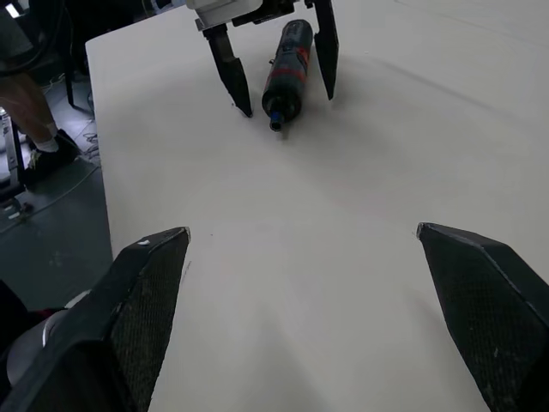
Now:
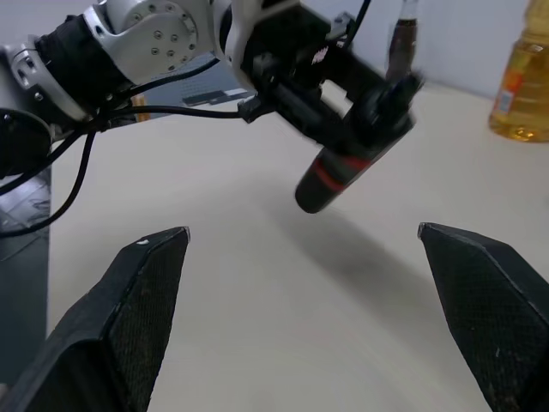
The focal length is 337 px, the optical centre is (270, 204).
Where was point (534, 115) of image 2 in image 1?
out of view
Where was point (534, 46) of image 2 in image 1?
out of view
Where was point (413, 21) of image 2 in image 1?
out of view
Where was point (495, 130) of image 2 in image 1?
out of view
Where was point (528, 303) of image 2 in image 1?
on the gripper
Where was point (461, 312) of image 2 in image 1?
on the gripper
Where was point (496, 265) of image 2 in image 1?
on the gripper
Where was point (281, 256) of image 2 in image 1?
[340, 105]
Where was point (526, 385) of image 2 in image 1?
on the gripper
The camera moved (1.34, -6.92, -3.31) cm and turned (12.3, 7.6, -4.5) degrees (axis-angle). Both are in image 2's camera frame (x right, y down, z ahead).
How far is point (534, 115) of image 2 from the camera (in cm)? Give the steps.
Same point in image 1: out of view, so can't triangulate
Depth by eye: about 47.7 cm
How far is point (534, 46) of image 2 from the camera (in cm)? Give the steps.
Same point in image 1: out of view, so can't triangulate
Depth by eye: about 45.7 cm
